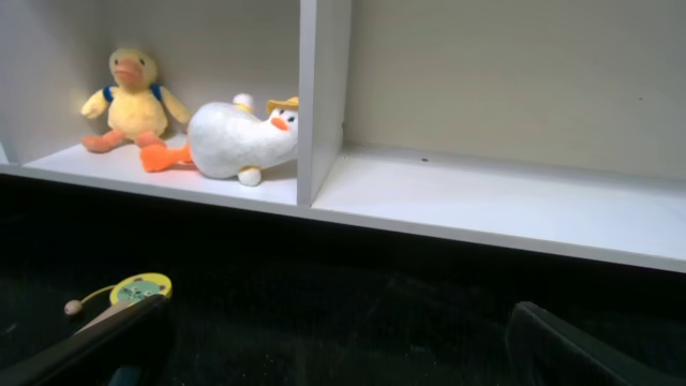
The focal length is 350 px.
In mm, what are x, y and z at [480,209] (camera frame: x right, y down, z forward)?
(136, 13, 343)

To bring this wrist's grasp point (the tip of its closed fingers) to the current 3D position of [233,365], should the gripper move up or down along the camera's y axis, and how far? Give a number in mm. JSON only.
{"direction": "down", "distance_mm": 102}

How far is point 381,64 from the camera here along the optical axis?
1.439ft

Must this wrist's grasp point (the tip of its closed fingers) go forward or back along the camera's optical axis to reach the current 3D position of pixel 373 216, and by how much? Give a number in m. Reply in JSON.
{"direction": "forward", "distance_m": 0.220}

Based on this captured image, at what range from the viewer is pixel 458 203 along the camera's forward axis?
13.86 inches

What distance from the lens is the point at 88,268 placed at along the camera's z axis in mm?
370

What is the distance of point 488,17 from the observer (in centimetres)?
39.6

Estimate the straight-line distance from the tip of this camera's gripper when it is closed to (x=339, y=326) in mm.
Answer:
232

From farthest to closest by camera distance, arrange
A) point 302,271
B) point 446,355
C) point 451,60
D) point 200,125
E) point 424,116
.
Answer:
point 424,116
point 451,60
point 302,271
point 200,125
point 446,355

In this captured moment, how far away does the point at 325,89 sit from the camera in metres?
0.322

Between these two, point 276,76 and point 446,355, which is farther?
point 276,76

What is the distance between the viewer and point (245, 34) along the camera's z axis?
425 millimetres

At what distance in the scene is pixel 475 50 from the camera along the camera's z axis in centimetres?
41.3

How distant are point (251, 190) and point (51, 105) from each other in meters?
0.260

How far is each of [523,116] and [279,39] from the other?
1.033 ft

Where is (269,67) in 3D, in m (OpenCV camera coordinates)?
(-0.089, -0.161, 0.435)

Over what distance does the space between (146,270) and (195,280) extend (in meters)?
0.058

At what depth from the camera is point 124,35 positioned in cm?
45.2

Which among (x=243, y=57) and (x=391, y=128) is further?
(x=391, y=128)

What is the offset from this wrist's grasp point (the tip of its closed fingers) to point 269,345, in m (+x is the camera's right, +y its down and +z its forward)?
(-0.060, 0.094, 0.193)

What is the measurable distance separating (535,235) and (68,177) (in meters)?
0.455

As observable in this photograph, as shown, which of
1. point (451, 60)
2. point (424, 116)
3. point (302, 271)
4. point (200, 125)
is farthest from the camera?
point (424, 116)

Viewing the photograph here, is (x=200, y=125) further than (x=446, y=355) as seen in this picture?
Yes

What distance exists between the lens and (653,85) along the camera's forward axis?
396 millimetres

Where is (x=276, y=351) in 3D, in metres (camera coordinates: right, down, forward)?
(-0.054, 0.128, 0.289)

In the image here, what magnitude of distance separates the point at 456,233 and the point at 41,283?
40.5cm

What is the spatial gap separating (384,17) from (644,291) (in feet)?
1.372
